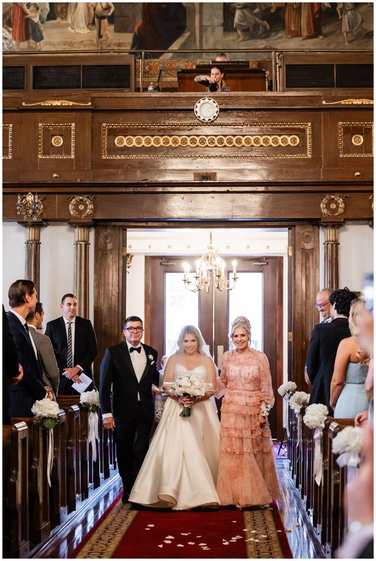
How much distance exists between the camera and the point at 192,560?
13.6 feet

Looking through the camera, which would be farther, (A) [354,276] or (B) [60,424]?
(A) [354,276]

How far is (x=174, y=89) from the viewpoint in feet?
33.2

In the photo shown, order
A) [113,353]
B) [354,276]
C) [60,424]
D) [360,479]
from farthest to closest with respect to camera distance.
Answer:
[354,276] > [113,353] > [60,424] > [360,479]

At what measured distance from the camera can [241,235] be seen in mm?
12117

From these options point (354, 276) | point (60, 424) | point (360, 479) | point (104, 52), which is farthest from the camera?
point (104, 52)

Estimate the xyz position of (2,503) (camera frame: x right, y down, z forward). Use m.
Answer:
(-1.22, 1.46, 4.27)

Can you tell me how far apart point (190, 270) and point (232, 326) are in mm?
5618

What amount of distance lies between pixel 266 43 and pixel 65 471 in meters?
7.41

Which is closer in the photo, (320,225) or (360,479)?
(360,479)

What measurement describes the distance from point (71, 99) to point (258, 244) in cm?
470

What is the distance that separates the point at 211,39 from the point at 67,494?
24.3 feet

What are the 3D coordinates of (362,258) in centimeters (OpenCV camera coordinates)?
(234, -29, 873)

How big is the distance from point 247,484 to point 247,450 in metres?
0.32

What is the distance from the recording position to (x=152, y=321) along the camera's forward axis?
40.2 ft

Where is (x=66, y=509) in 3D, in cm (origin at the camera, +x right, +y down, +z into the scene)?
(-108, 203, 578)

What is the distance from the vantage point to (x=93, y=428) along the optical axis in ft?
22.6

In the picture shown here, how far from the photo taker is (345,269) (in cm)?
872

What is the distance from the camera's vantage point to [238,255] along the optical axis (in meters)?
12.2

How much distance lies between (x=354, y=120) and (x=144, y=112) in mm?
2828

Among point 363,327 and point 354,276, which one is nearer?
point 363,327

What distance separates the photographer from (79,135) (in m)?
8.79

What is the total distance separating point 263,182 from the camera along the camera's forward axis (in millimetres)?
8711
